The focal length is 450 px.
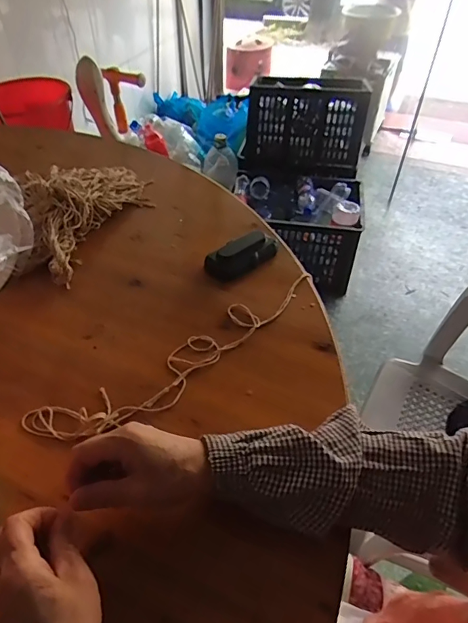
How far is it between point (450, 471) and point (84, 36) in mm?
2154

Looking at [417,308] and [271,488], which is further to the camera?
[417,308]

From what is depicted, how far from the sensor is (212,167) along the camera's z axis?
71.35 inches

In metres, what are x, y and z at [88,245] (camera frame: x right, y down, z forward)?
(-0.212, -0.094, 0.655)

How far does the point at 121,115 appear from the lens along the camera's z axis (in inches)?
59.58

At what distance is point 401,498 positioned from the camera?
1.135 feet

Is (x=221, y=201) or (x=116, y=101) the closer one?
(x=221, y=201)

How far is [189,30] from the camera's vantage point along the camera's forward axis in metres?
2.382

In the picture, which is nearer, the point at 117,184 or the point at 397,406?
the point at 117,184

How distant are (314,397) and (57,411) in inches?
10.54

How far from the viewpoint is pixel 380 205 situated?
2.200 metres

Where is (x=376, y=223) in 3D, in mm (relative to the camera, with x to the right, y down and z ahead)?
(628, -382, 2084)

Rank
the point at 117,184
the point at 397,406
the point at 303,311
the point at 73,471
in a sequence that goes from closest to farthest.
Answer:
the point at 73,471
the point at 303,311
the point at 117,184
the point at 397,406

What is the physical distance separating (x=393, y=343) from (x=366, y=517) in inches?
50.71

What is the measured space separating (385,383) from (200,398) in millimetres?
575

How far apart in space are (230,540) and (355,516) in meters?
0.103

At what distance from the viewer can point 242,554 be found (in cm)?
34.9

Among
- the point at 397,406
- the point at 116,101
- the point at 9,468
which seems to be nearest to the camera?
the point at 9,468

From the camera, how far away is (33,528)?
0.972ft

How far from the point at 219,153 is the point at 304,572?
1744 mm

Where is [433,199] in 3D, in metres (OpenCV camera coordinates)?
(0.946, -0.524, 2.257)

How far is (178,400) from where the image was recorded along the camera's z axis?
0.464 m

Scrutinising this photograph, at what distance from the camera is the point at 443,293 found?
175.9 centimetres
